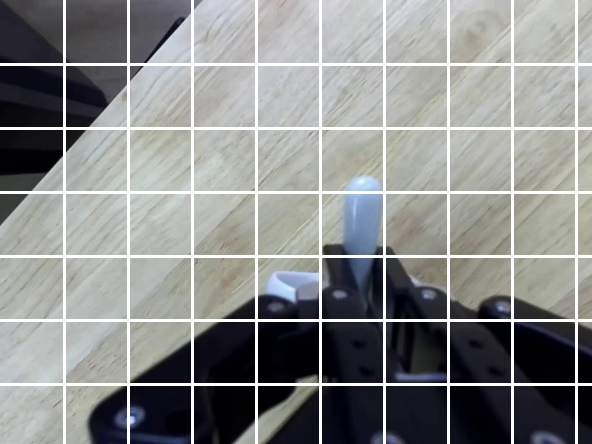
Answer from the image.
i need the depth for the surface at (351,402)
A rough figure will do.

8 cm

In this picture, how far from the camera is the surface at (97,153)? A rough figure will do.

39 cm

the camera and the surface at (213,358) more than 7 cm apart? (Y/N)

Y

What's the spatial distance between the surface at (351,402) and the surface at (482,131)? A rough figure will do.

35 cm

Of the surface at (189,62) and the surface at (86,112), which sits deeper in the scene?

the surface at (86,112)

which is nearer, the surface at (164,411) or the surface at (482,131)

the surface at (164,411)

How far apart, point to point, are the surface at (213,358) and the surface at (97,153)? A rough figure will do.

34 cm

